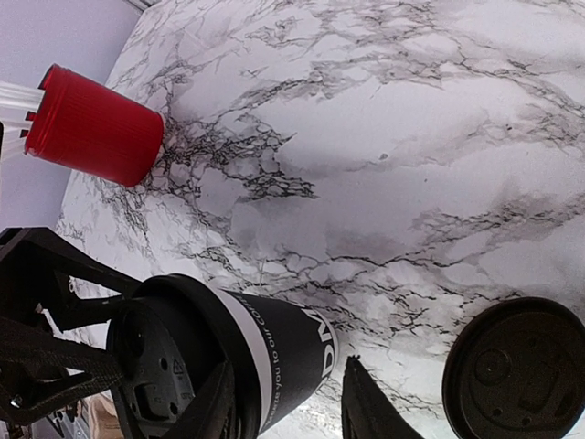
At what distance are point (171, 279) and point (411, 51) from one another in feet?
0.739

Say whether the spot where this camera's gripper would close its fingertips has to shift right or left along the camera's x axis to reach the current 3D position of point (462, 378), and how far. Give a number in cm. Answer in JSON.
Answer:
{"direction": "right", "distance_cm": 8.5}

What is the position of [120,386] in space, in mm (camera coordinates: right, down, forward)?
(-74, 76, 115)

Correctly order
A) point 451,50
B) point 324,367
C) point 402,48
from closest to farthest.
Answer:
1. point 324,367
2. point 451,50
3. point 402,48

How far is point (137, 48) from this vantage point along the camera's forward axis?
0.493 meters

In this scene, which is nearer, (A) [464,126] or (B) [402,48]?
(A) [464,126]

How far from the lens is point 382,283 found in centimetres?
18.7

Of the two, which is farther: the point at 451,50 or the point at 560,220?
the point at 451,50

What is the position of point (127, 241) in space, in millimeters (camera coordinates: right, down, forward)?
(-191, 31, 350)

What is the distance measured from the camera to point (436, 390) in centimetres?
15.3

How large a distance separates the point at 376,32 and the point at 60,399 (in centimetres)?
32.2

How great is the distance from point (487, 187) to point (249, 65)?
25.1 cm

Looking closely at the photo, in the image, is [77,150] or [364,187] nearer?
[364,187]

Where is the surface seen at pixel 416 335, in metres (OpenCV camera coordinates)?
(0.078, 0.070, 0.168)

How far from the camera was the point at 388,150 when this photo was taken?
203 millimetres

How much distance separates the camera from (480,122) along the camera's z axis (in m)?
0.171

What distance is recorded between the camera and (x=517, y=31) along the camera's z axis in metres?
0.161

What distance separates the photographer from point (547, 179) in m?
0.142

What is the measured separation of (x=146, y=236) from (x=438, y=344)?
301mm

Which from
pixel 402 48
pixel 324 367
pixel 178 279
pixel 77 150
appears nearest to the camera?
pixel 178 279

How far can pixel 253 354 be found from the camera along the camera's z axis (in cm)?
10.7

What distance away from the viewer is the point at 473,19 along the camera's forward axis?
0.596ft

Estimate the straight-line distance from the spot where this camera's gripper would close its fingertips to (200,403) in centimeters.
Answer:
3.4

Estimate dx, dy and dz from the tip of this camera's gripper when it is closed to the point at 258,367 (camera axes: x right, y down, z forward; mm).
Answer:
(-11, 3, 12)

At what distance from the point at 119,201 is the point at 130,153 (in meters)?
0.088

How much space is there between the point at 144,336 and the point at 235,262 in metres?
0.145

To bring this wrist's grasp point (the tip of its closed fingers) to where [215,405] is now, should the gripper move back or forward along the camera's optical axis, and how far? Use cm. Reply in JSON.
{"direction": "back", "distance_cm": 2.5}
